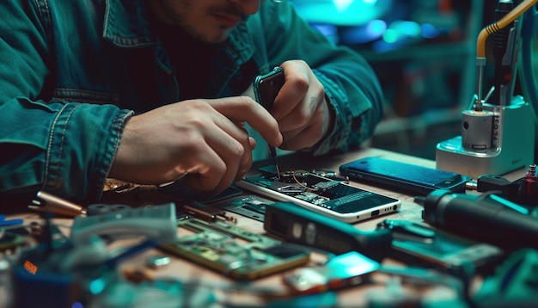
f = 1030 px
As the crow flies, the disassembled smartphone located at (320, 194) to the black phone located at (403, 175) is 87 mm.
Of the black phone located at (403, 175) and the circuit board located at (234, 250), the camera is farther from the black phone.
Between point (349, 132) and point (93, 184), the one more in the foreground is point (93, 184).
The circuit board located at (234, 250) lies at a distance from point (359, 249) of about 87 mm.
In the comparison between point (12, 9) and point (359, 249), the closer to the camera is point (359, 249).
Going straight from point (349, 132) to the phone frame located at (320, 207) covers 253 mm.
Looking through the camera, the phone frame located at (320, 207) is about 806 mm away.
